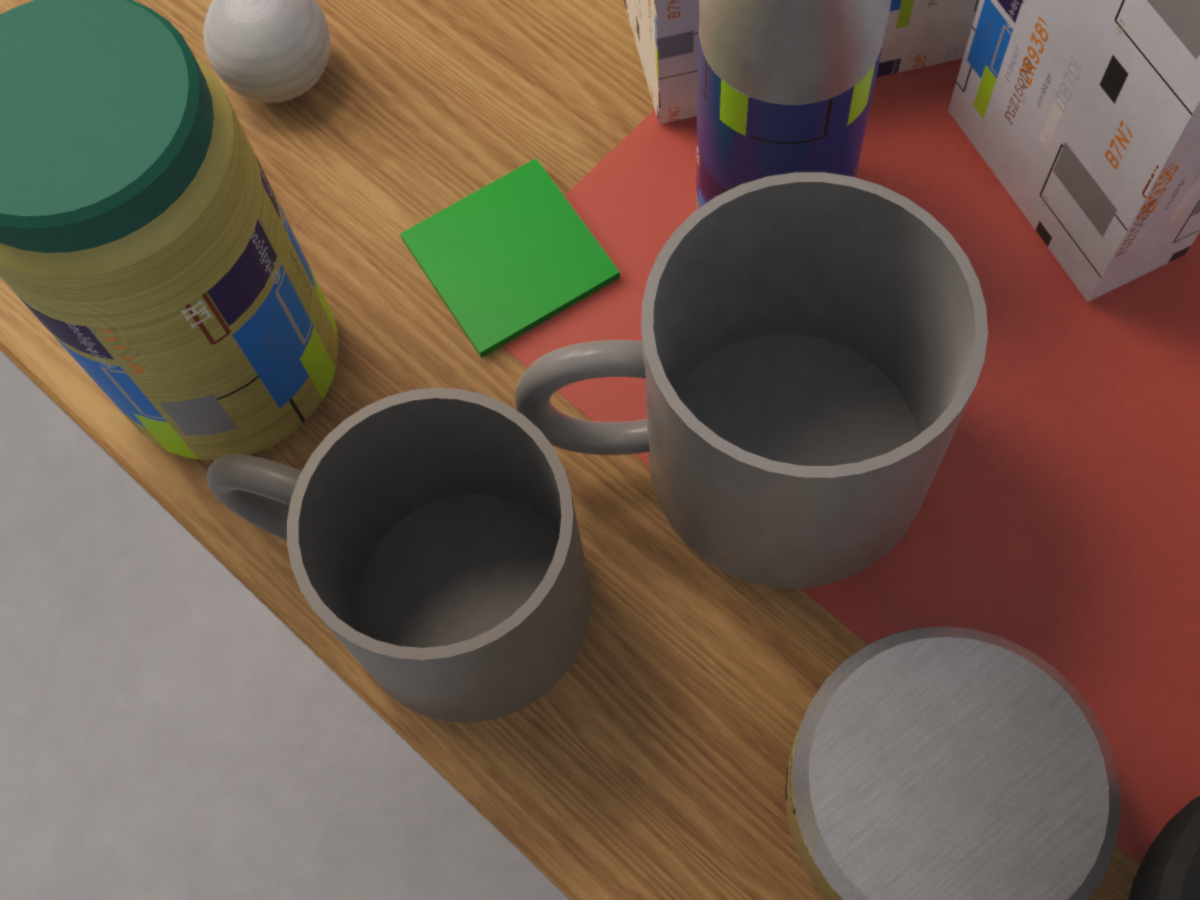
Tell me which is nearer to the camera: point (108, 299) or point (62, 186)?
point (62, 186)

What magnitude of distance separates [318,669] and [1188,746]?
2.954ft

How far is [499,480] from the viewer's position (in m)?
0.422

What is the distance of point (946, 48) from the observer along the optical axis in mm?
486

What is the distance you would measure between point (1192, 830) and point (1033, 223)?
0.202 m

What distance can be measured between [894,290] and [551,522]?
0.123 meters

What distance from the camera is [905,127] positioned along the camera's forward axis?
1.591ft

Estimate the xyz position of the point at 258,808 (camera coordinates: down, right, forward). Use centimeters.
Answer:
(29.4, -28.0, 115.5)

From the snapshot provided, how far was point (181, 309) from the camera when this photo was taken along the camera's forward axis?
14.28 inches

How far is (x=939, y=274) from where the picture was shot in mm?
374

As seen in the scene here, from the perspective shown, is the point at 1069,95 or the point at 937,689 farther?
the point at 1069,95

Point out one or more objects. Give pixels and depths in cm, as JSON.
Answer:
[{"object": "ball", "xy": [267, 46], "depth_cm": 46.8}]

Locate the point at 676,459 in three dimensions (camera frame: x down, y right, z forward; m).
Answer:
(0.003, 0.020, 0.377)

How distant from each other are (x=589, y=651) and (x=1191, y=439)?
0.197 metres

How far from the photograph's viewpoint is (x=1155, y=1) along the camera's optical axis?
1.166 ft

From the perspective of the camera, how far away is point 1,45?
0.340 metres

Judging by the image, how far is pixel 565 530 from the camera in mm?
355

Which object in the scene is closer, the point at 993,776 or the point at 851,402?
the point at 993,776
